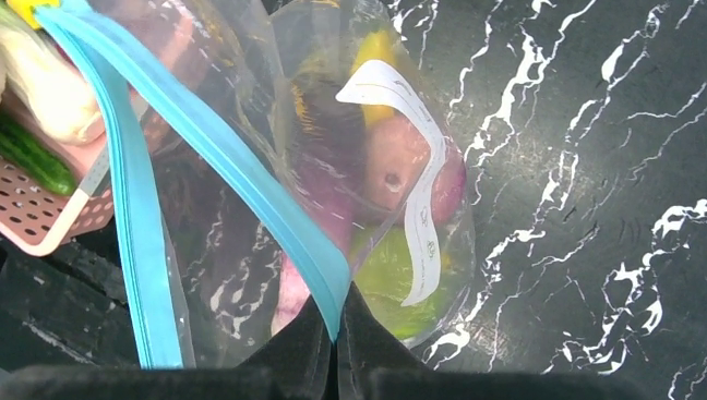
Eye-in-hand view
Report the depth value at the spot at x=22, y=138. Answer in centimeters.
38.4 cm
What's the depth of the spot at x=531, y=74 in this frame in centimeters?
36.2 cm
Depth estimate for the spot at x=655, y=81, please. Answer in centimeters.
35.2 cm
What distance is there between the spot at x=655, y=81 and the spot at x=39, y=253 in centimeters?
46.1 cm
